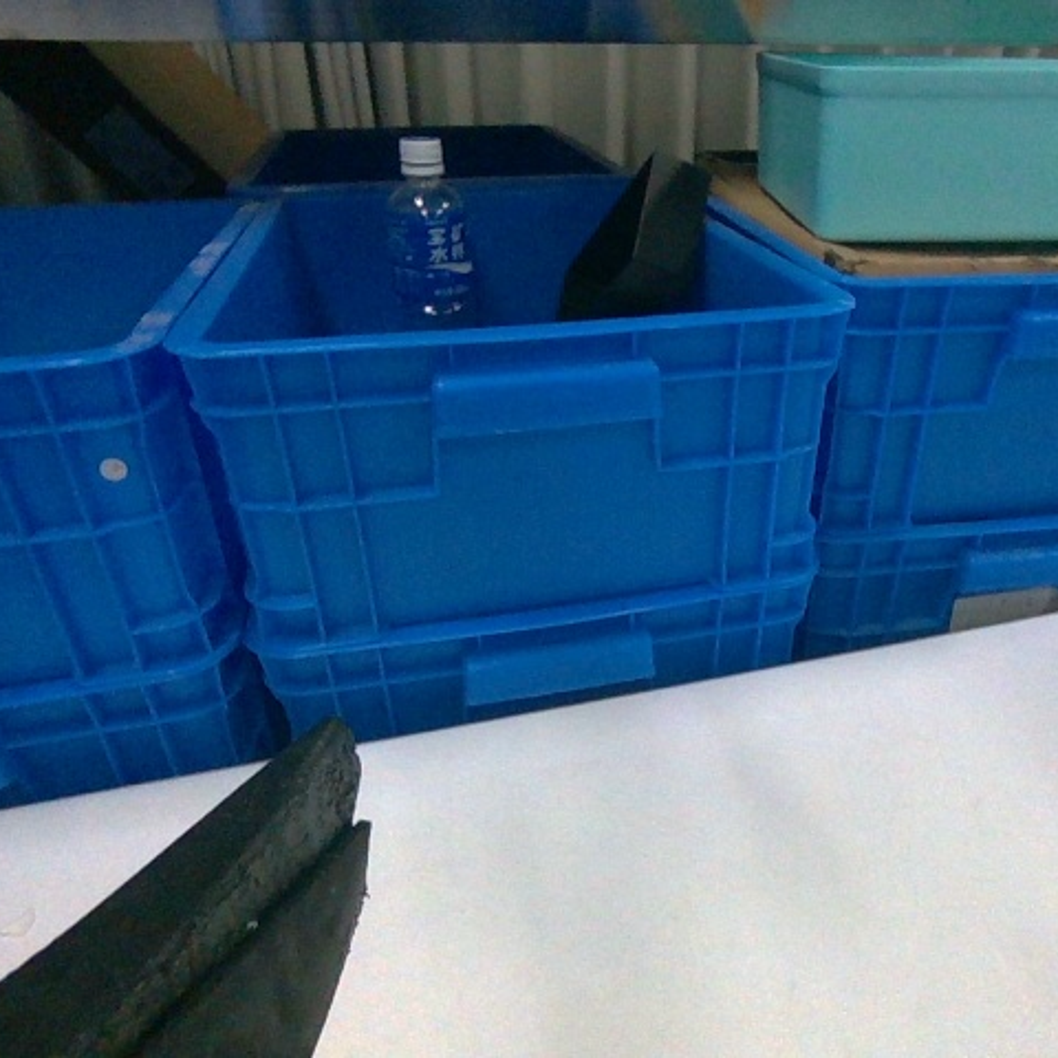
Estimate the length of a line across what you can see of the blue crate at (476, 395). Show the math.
Actual size ≈ 29.1 cm
Edges: (214, 433), (838, 343)
Apparent size = sqrt((838 - 214)^2 + (433 - 343)^2) = 630 px
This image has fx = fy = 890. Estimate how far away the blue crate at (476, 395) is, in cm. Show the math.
Distance from the camera = focal length * actual size / apparent size = 890 * 29.1 / 630 = 41.1 cm
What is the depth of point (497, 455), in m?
0.42
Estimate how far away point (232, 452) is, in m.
0.39
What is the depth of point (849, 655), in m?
0.53
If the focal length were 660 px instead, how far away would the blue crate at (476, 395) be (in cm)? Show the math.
Distance from the camera = focal length * actual size / apparent size = 660 * 29.1 / 630 = 30.5 cm
